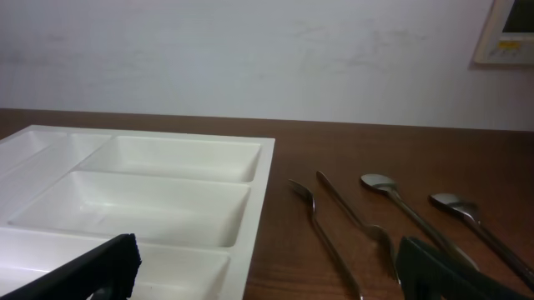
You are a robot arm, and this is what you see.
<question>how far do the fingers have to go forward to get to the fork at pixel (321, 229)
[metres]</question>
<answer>0.186 m</answer>
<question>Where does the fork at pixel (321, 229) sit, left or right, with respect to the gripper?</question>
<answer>right</answer>
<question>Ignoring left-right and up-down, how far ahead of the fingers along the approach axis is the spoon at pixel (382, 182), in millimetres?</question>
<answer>276 mm</answer>
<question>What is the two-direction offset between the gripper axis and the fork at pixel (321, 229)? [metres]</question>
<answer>right by 0.068 m / down by 0.153 m</answer>
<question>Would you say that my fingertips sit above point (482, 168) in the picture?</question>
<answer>no</answer>
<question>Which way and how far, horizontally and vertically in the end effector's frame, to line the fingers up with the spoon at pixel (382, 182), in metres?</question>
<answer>right by 0.175 m / down by 0.143 m</answer>
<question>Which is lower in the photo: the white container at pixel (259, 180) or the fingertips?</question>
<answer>the fingertips</answer>
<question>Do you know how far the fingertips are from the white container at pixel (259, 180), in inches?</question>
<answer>9.3 in</answer>
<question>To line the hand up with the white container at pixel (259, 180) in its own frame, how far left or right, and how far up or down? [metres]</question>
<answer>left by 0.007 m / down by 0.101 m</answer>
